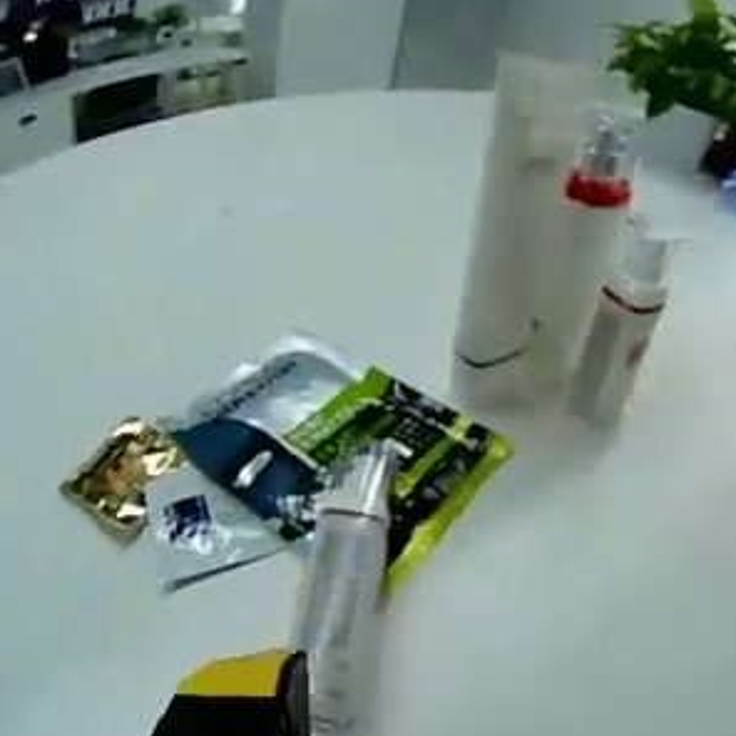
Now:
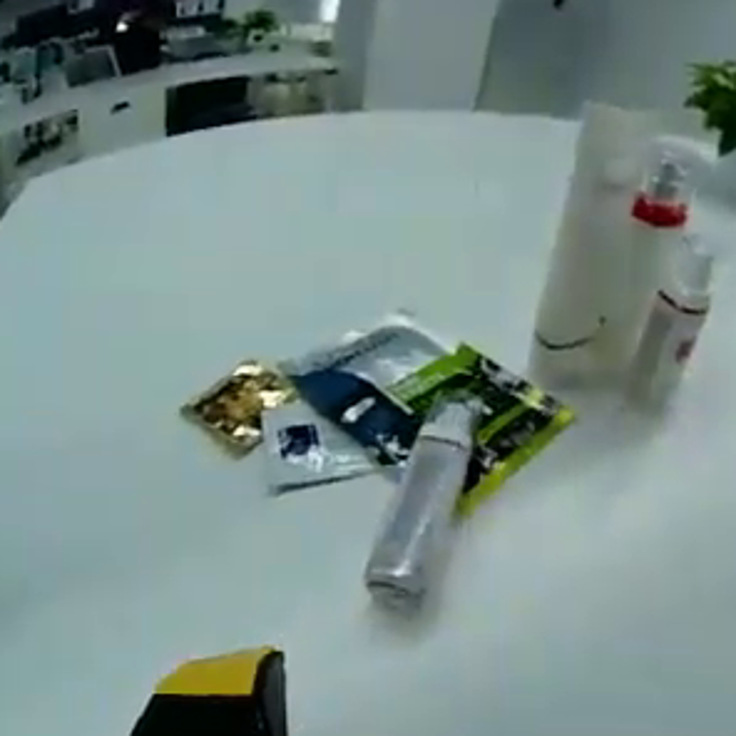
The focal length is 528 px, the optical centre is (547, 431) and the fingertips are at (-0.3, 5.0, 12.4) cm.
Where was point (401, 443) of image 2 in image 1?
[306, 508]
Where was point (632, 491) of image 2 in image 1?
[583, 530]
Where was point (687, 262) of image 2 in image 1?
[635, 250]
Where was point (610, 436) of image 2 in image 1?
[553, 466]
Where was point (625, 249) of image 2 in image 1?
[557, 238]
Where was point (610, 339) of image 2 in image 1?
[546, 348]
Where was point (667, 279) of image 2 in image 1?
[611, 273]
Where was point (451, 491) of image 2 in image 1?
[369, 573]
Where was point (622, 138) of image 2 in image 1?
[543, 102]
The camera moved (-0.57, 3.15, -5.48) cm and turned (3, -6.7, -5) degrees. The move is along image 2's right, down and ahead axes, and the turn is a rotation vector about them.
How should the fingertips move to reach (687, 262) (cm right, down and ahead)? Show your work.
Same point in image 1: (635, 250)
Lens distortion: too large to triangulate
Depth by eye ≈ 29.5 cm
Right of the camera ≈ 8.3 cm
Down from the camera ≈ -10.1 cm
From the fingertips = (right, down, depth) - fingertips = (8.3, -10.1, 29.5) - (-0.3, 5.0, 12.4) = (8.6, -15.1, 17.1) cm
Between the fingers? no
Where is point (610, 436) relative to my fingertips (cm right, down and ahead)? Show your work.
Same point in image 1: (553, 466)
Lens distortion: small
Corrected for the turn = (553, 466) rotated by (-3, 6.7, 5) degrees = (611, 497)
Parallax in y = 497 - 436 = 61 px
Pixels from centre = 497 - 431 = 66 px
Depth = (focal length × move down - pixels from centre × move ahead) / parallax = (528 × 3.15 - 66 × (-5.48)) / 61 = (1663.2 - (-361.68)) / 61 = 2024.88 / 61 = 33.2 cm
Right of the camera = (x - centre x) × depth / focal length = (610 - 547) × 33.2 / 528 = 4.0 cm
Down from the camera = (y - centre y) × depth / focal length = (436 - 431) × 33.2 / 528 = 0.3 cm
From the fingertips = (right, down, depth) - fingertips = (4.0, 0.3, 33.2) - (-0.3, 5.0, 12.4) = (4.3, -4.7, 20.8) cm
Between the fingers? no
